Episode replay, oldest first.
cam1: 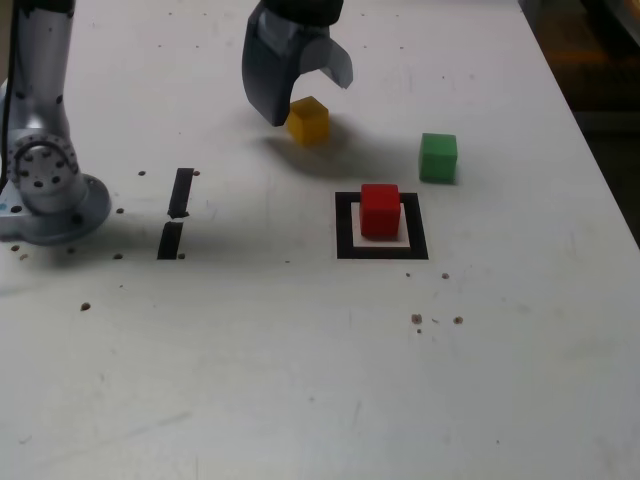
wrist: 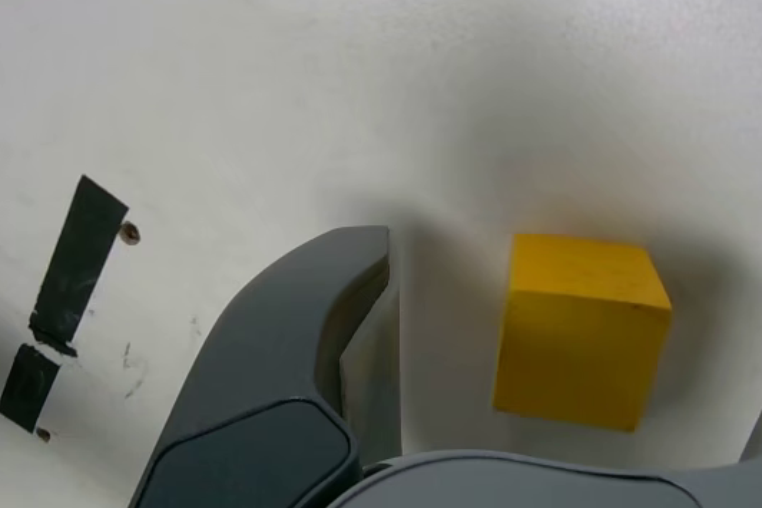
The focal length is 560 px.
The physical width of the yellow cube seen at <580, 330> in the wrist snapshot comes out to 3.9 cm.
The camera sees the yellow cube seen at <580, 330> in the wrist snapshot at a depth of 13.8 cm.
